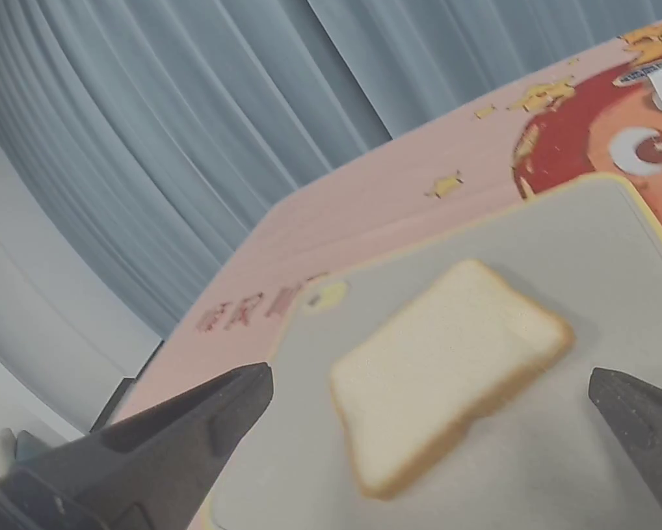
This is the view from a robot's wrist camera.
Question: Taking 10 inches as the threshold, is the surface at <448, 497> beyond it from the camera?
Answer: Nope.

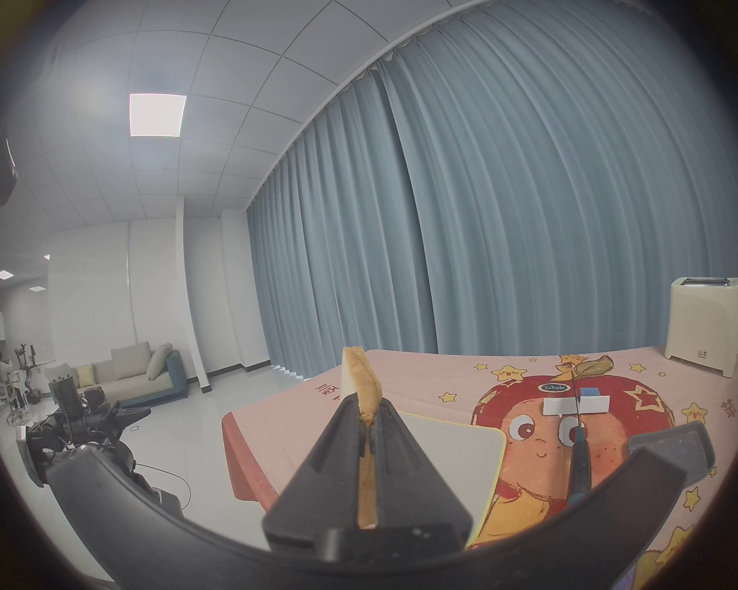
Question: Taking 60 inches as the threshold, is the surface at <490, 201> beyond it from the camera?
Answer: Nope.

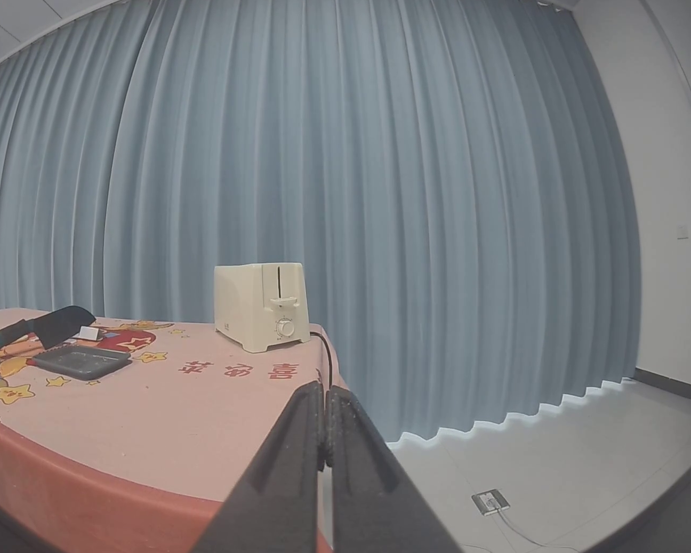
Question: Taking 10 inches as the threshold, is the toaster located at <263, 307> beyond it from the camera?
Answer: Yep.

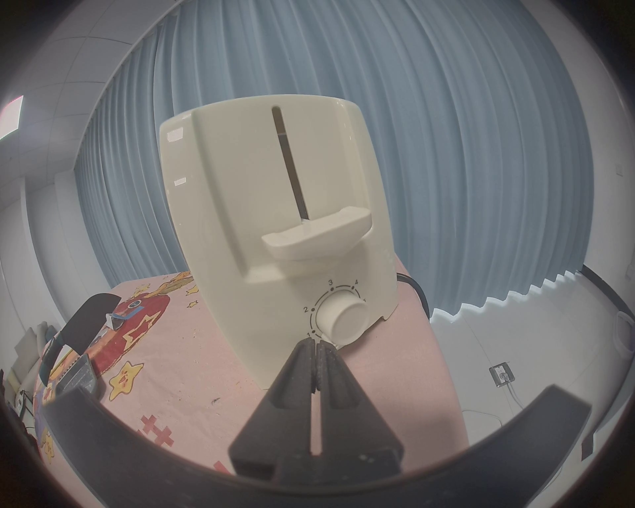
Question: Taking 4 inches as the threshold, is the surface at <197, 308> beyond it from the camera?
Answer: Yep.

